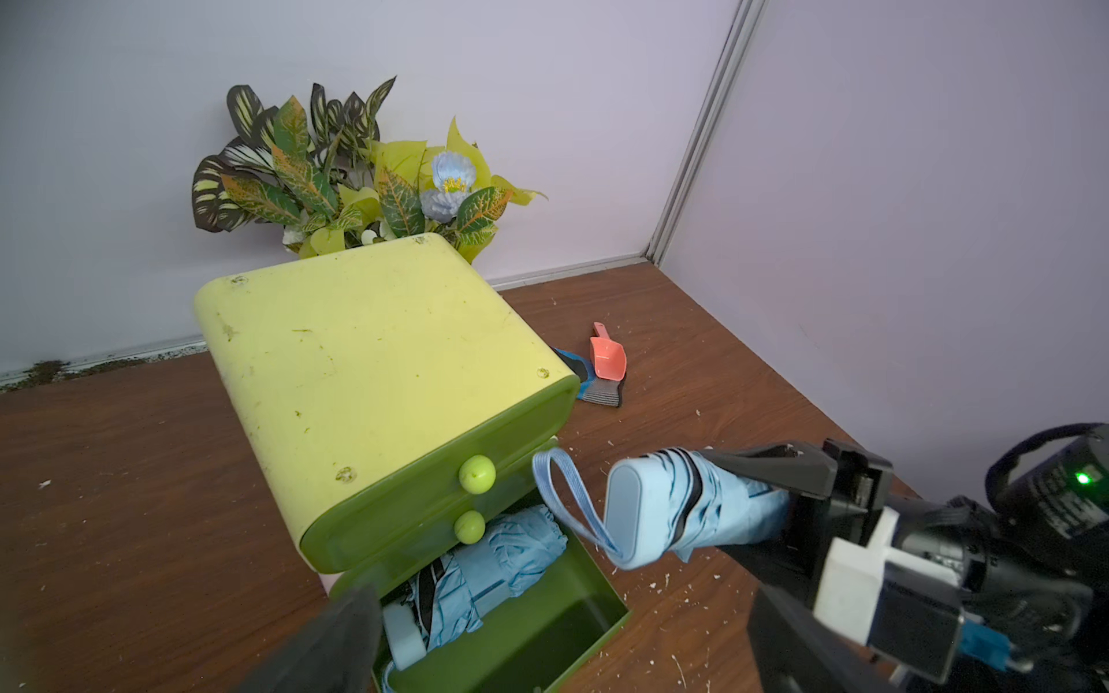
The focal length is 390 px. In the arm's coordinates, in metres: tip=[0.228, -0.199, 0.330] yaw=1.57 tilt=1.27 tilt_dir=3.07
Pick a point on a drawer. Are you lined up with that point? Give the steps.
Drawer: at (417, 544)
Going straight down, the gripper lands at: (510, 682)
Gap right in the image: about -0.062 m
Gap up in the image: about 0.087 m
Image right, in the arm's axes = (cos(yaw), sin(yaw)) = (cos(1.57), sin(1.57)) = (0.001, 1.000)
Image up, in the arm's axes = (-sin(yaw), cos(yaw)) = (-1.000, 0.001)
Move = gap right * image right + gap up * image up = -0.062 * (0.001, 1.000) + 0.087 * (-1.000, 0.001) = (-0.087, -0.062) m
New position = tip + move = (0.228, -0.199) + (-0.087, -0.062) = (0.141, -0.261) m
Length of the move = sqrt((-0.087)^2 + (-0.062)^2) = 0.107 m
Lined up (within 0.02 m)? 0.107 >= 0.02, so no
